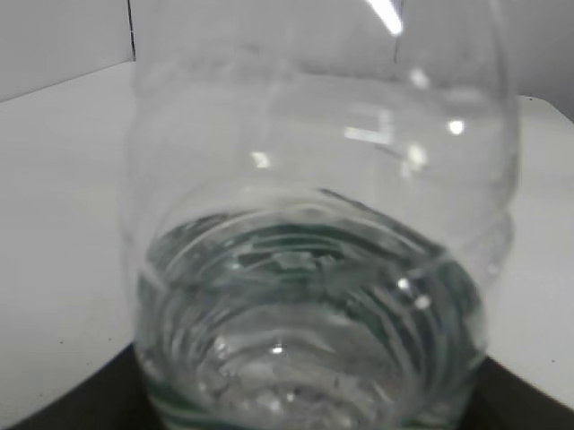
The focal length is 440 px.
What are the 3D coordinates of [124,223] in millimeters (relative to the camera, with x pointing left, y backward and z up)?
(100, -271, -14)

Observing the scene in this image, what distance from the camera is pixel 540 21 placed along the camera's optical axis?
1.651ft

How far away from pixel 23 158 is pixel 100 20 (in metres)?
0.273

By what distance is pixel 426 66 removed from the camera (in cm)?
52.5

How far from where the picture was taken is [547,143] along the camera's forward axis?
396 mm

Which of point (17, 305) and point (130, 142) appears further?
point (130, 142)

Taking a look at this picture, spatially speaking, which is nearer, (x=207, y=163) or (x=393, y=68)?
(x=207, y=163)

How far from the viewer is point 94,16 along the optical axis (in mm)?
529

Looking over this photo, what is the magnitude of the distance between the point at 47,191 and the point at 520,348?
292 millimetres

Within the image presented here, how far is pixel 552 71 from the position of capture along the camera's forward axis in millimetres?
532

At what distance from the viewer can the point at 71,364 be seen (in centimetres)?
18.2

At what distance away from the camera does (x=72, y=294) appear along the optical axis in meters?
0.216

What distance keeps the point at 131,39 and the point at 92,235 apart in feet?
1.394

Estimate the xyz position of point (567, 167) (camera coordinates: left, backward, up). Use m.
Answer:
(-0.226, -0.360, 0.027)

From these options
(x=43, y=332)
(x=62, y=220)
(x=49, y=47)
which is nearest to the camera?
(x=43, y=332)

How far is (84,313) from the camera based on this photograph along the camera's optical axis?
0.206m

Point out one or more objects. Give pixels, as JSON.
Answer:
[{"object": "bottle", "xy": [314, 270]}]
